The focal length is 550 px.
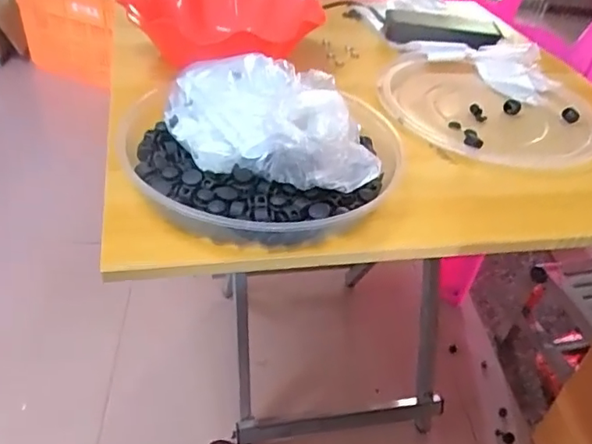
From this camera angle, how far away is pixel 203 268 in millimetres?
392

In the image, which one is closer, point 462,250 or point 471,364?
point 462,250

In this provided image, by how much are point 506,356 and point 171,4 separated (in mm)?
827

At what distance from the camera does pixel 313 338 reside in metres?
1.087

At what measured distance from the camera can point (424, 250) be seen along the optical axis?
0.430 meters

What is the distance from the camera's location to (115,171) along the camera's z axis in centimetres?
46.2

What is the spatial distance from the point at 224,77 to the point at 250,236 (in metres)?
0.150

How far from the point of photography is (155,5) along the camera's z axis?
2.498ft

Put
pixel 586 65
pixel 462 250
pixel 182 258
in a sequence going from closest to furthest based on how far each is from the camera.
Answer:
pixel 182 258 → pixel 462 250 → pixel 586 65

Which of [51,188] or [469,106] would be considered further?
[51,188]

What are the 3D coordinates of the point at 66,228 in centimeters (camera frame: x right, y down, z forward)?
(-68.4, 1.9, 159.5)

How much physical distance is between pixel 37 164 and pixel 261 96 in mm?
1361

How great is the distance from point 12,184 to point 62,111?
0.316m

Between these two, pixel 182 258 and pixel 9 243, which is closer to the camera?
pixel 182 258

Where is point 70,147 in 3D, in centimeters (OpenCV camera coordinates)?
(-64.8, -21.5, 153.5)

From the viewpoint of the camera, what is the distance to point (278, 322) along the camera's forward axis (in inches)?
42.83

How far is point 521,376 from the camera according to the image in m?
1.017

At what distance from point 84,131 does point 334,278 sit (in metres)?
0.863

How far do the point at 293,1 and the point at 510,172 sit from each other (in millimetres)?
362

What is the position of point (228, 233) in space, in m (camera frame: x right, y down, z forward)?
(-0.050, 0.009, 0.401)

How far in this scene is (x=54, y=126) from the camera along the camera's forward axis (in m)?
1.542

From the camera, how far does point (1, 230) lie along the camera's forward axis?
1.684 m

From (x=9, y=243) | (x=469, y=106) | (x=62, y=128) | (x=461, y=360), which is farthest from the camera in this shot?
(x=9, y=243)
